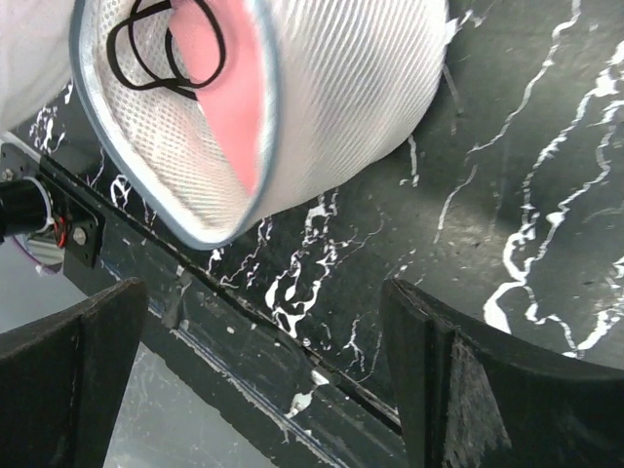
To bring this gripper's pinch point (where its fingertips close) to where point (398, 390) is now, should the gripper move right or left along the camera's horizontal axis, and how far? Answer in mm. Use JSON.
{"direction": "right", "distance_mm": 44}

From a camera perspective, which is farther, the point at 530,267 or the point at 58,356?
the point at 530,267

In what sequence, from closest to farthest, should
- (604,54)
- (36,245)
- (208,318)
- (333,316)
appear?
(604,54) < (333,316) < (208,318) < (36,245)

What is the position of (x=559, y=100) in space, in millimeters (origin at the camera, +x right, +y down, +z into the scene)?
(129, -70, 229)

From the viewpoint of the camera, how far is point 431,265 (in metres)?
0.280

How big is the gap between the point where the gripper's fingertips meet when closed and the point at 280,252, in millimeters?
188

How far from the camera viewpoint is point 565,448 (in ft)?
0.202

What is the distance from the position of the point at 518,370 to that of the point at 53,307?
0.604 metres

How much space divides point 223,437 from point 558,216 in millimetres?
358

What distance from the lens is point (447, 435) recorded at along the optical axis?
95mm

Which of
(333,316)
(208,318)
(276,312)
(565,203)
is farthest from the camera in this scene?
(208,318)

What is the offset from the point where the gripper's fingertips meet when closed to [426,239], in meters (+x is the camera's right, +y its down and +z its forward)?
(0.091, -0.015, 0.130)

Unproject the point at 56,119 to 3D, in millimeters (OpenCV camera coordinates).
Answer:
(-279, -125, 442)

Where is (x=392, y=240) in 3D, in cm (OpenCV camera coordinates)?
(5.4, 0.4, 28.9)

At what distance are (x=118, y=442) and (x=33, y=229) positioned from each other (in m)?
0.290

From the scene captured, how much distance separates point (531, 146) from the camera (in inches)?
9.42

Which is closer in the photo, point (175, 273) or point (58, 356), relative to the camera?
point (58, 356)

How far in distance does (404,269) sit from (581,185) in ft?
0.364

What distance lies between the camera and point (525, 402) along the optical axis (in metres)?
0.066

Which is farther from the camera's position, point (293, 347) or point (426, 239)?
point (293, 347)

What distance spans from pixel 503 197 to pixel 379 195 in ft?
0.245

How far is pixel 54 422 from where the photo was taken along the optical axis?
8.3 cm

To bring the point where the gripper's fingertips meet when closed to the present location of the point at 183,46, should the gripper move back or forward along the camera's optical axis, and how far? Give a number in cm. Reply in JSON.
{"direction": "forward", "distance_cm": 7.2}

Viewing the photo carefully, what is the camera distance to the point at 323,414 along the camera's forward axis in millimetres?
352

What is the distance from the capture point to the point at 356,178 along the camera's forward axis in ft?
0.959

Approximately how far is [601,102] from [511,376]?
0.683ft

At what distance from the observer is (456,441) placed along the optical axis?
9.0 cm
